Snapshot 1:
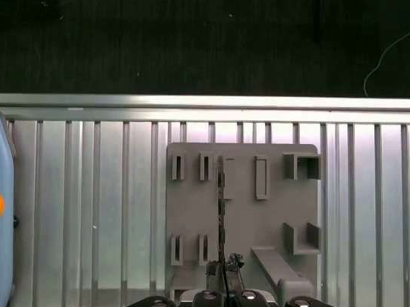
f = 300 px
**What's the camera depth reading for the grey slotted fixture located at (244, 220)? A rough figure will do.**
0.4 m

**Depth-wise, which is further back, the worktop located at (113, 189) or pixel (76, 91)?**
pixel (76, 91)

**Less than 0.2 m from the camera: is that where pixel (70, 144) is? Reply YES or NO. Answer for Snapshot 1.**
NO

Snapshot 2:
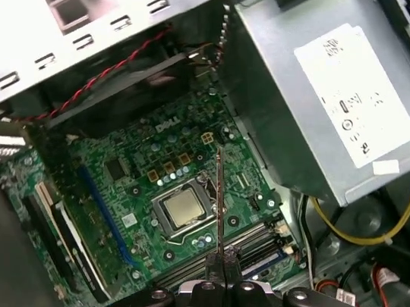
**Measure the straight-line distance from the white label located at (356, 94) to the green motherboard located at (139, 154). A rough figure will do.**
0.2 m

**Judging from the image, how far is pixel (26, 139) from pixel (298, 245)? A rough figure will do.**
0.3 m

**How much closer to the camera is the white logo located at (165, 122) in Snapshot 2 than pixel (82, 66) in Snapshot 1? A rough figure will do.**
0.9 m

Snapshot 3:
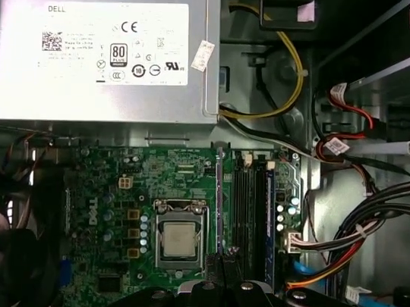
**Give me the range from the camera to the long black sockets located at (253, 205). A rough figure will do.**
0.3 m

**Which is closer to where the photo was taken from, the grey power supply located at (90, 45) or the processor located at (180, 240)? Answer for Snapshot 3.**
the grey power supply

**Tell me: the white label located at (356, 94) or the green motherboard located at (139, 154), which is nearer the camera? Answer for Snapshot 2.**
the white label

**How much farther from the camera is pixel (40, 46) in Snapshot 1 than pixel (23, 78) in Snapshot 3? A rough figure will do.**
1.1 m

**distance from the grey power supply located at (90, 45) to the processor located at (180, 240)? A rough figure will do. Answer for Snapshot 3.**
0.2 m

